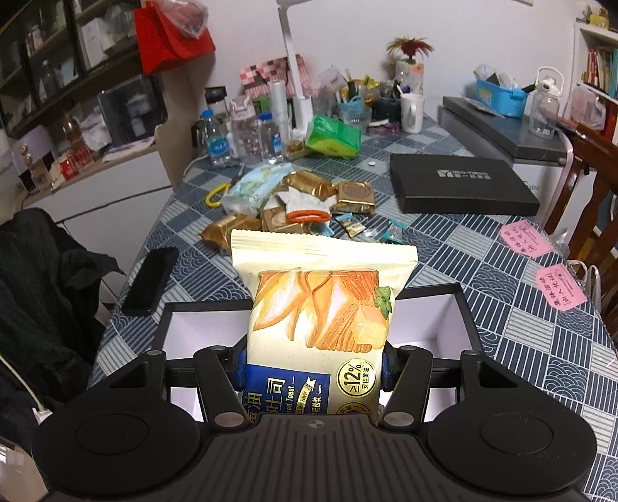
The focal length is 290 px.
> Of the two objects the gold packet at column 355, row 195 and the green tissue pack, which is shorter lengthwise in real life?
the gold packet
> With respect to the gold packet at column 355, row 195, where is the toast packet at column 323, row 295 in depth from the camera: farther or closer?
closer
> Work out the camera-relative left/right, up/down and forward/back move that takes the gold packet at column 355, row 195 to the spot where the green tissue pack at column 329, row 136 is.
left 1.6 inches, up 7.7 inches, forward 5.7 inches
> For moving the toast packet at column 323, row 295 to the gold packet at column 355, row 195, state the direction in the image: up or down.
up
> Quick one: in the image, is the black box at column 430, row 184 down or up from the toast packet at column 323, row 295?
up
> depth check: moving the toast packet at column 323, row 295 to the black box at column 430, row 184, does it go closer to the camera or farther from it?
farther
